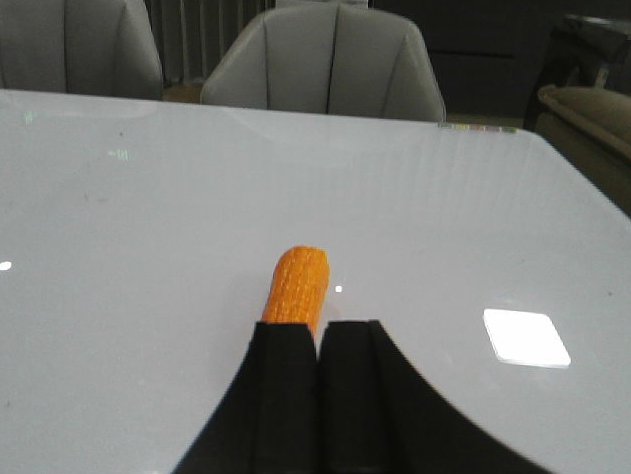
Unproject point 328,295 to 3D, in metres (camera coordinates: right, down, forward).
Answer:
(0.011, 0.050, 0.423)

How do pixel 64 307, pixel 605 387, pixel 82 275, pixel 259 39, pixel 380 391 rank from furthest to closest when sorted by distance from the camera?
pixel 259 39
pixel 82 275
pixel 64 307
pixel 605 387
pixel 380 391

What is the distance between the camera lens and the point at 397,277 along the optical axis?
45.5 centimetres

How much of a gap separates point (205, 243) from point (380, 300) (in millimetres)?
180

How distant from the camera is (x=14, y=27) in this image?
108.8cm

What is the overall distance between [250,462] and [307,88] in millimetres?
1017

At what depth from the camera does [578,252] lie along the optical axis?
0.519 meters

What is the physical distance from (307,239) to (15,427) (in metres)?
0.290

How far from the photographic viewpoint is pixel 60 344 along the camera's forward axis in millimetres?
351

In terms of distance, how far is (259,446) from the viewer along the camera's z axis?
0.080 meters

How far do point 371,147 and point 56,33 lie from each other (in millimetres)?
840

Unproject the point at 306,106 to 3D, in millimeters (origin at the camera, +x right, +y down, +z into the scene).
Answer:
(-19, -277, 1040)

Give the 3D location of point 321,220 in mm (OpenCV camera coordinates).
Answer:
(7, -18, 540)

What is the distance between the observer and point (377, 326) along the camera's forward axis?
11.6cm

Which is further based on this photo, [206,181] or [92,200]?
[206,181]

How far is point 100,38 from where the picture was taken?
1.104 m

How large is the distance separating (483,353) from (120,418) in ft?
0.841

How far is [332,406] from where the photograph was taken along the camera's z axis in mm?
92

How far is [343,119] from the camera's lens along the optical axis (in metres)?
0.872

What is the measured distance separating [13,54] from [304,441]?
129.8cm

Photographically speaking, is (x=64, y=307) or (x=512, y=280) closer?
(x=64, y=307)

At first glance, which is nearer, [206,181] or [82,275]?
[82,275]

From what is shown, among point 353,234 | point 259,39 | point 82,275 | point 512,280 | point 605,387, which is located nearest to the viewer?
point 605,387
